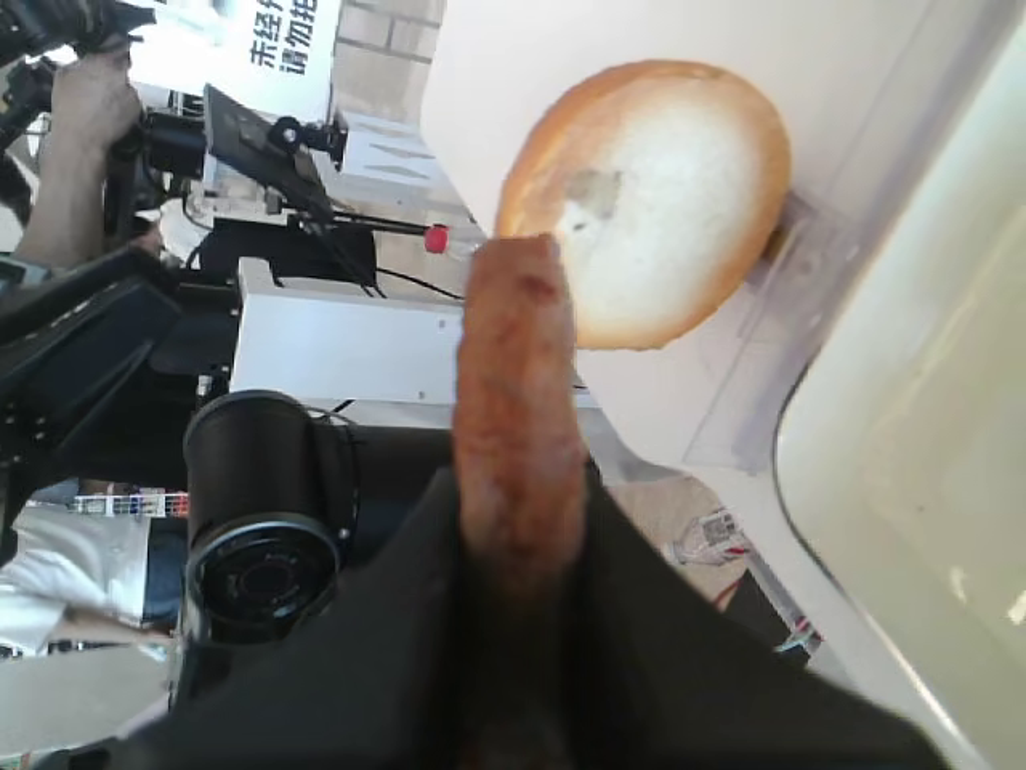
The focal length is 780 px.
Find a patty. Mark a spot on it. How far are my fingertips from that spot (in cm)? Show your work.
Where the fingertips would meet: pixel (514, 520), depth ≈ 12.2 cm
Patty: pixel (517, 421), depth ≈ 9.0 cm
Ahead = object depth − fingertip depth = 9.0 − 12.2 = -3.2 cm
Right of the fingertips ≈ 0.0 cm
Down from the fingertips ≈ -1.8 cm
Straight-line distance = √(ahead² + right² + down²) = √((-3.2)² + 0.0² + (-1.8)²) = 3.7 cm
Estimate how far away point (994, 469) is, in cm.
19.7
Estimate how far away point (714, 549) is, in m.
1.09
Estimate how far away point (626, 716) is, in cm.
6.0
